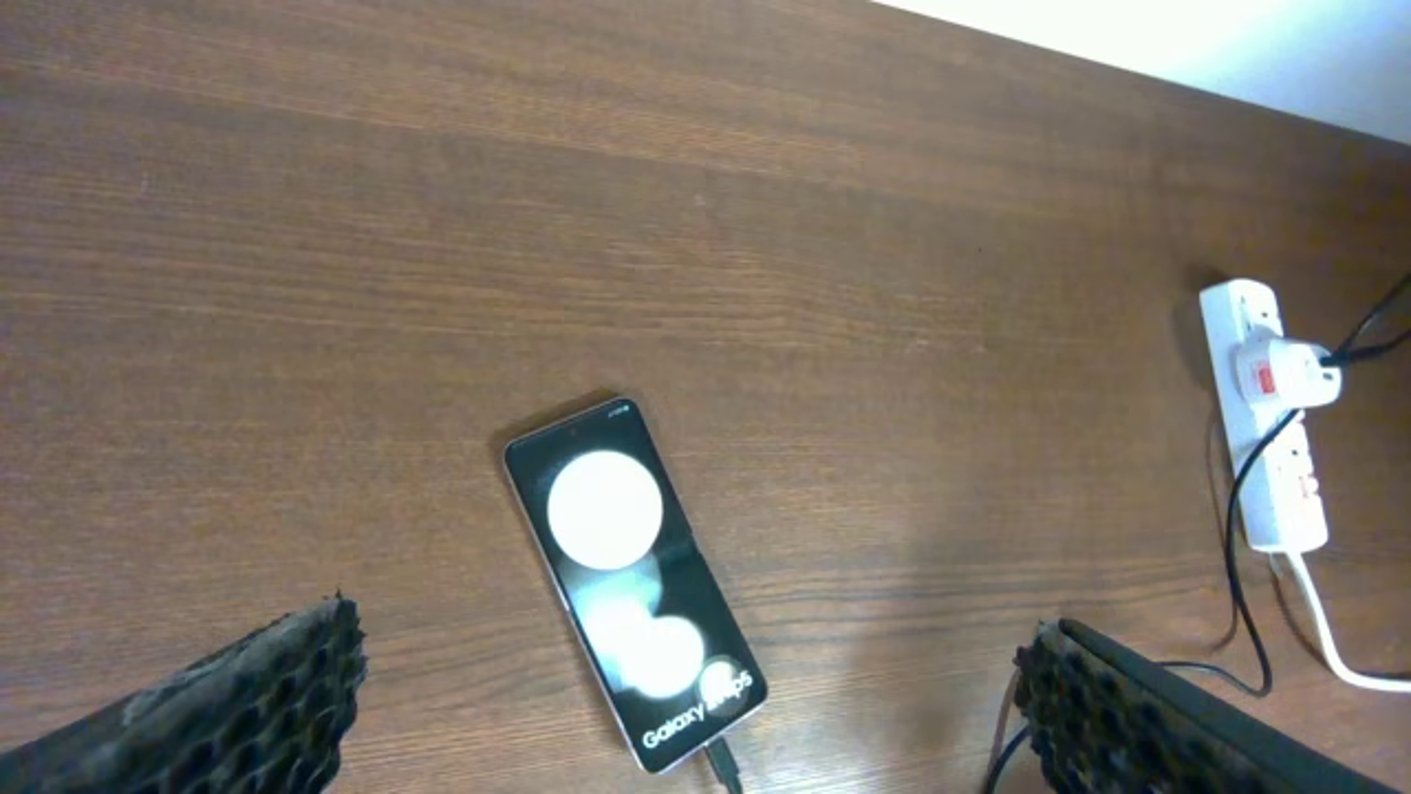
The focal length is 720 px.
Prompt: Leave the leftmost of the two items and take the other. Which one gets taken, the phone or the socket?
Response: the socket

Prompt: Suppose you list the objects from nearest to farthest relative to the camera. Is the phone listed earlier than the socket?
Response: yes

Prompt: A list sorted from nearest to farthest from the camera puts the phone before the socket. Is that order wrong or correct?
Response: correct

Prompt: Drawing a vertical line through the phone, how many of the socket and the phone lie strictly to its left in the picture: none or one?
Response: none

